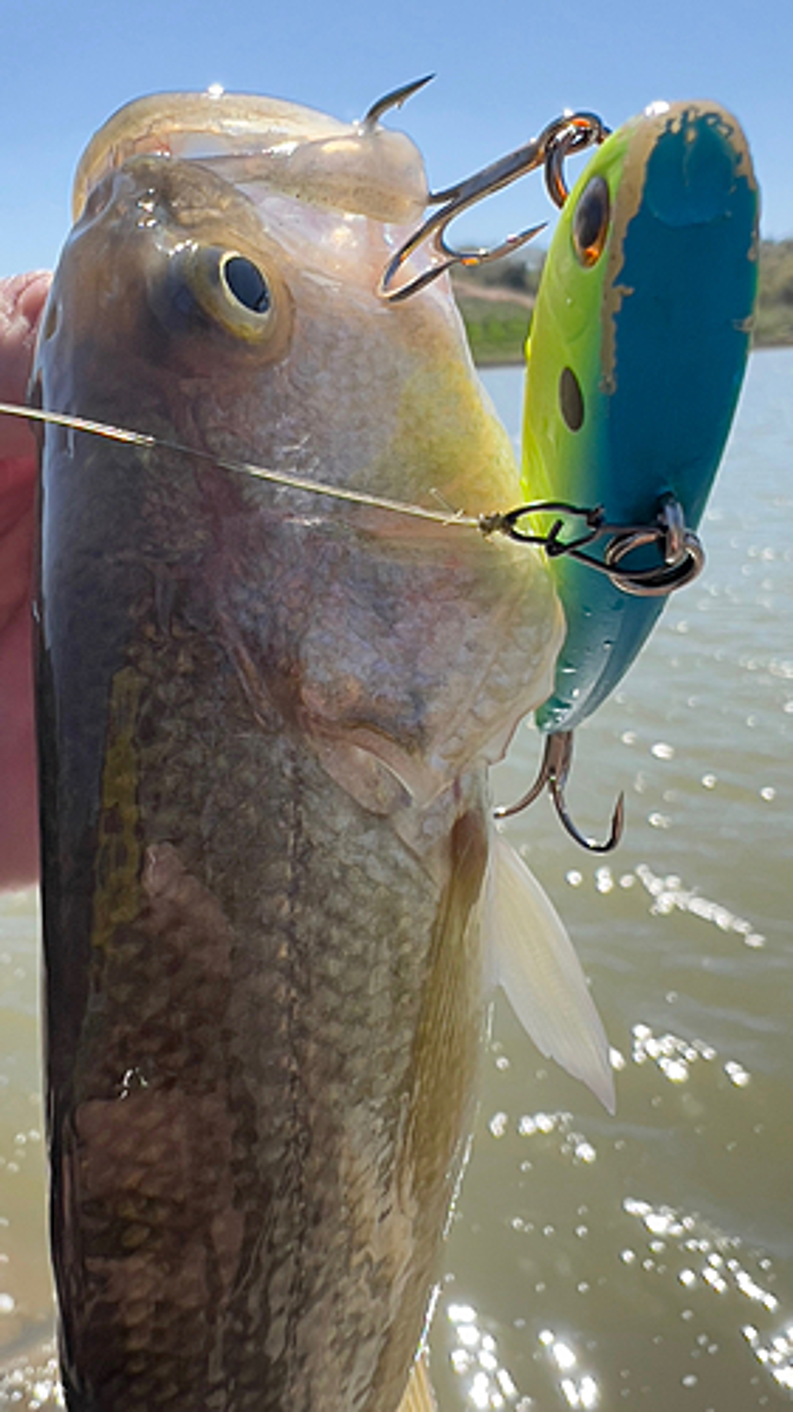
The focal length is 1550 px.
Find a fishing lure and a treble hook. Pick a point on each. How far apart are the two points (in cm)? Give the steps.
Fishing lure: pixel (619, 379), depth ≈ 15.8 cm
Treble hook: pixel (483, 187), depth ≈ 16.9 cm
Gap in the image plane ≈ 2.7 cm
Depth gap = 16.9 - 15.8 = 1.1 cm
Total distance = √(gap in the image plane² + depth gap²) = √(2.7² + 1.1²) = 2.9 cm
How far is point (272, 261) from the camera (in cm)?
17.3
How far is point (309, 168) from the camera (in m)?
0.18
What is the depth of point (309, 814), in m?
0.17
